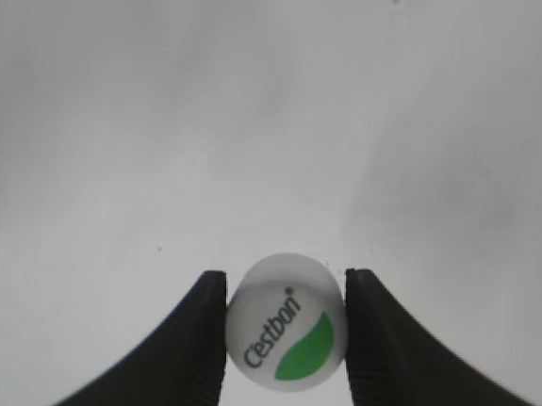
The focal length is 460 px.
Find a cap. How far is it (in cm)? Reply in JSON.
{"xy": [286, 321], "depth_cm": 10.6}
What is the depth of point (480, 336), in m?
0.18
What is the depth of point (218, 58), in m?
0.16
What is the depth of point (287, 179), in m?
0.17
